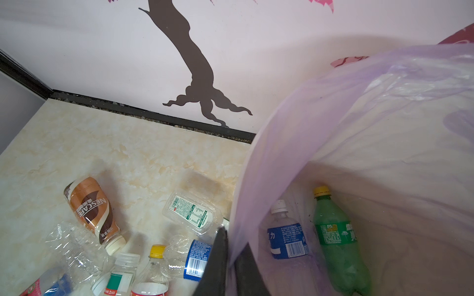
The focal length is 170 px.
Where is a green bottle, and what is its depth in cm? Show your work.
Position in the image: (349, 276)
Edges: (321, 248), (356, 237)
Size in pixels = √((356 - 321)² + (248 - 237)²) = 37 px
Real size ≈ 5.8 cm
Depth = focal length × real size / size in pixels = 170 × 5.8 / 37 = 26.6 cm
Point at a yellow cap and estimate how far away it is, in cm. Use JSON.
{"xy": [157, 250], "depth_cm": 30.9}
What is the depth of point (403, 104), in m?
0.16
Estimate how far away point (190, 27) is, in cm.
27.2
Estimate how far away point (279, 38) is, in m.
0.25
